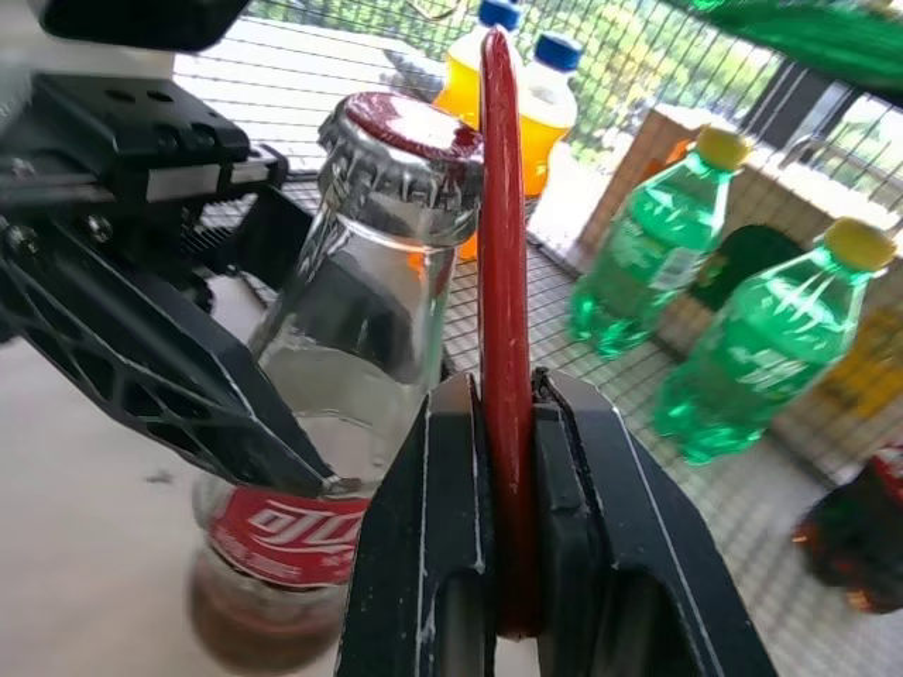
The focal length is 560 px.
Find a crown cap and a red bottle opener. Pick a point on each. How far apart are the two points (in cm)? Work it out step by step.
Crown cap: pixel (402, 140), depth ≈ 10.0 cm
Red bottle opener: pixel (502, 254), depth ≈ 7.5 cm
Offset across the image ≈ 2.9 cm
Depth offset = 10.0 - 7.5 = 2.5 cm
Straight-line distance = √(offset across the image² + depth offset²) = √(2.9² + 2.5²) = 3.8 cm
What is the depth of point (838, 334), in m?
0.276
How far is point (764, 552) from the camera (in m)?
0.307
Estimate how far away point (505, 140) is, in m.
0.080
